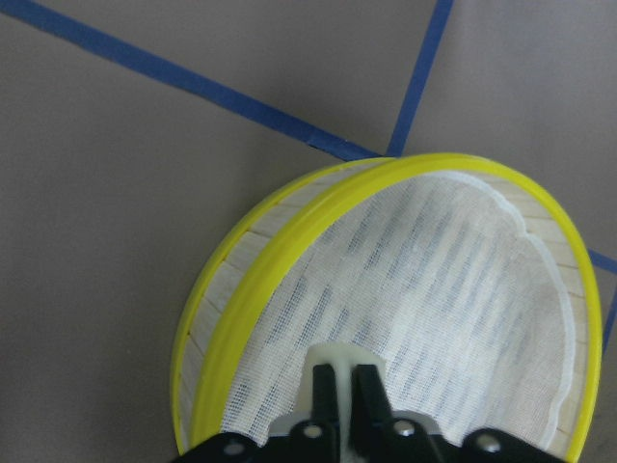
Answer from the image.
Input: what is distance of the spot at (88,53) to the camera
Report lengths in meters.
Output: 0.181m
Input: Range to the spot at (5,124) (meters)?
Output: 0.172m
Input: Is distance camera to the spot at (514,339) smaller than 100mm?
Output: nope
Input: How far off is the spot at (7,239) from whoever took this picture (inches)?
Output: 6.9in
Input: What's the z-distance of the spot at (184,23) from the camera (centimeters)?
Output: 19.5cm
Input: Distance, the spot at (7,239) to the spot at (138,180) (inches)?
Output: 2.2in
